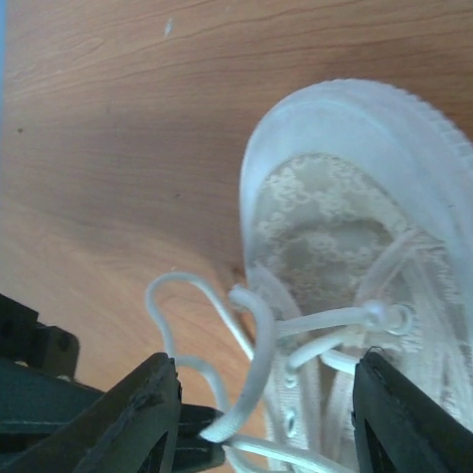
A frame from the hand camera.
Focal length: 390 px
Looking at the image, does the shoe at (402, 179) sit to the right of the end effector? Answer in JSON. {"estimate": true}
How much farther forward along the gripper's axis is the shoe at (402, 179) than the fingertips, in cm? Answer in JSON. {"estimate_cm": 3.9}
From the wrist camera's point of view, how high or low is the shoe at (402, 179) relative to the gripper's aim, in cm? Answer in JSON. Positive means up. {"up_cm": 3.7}
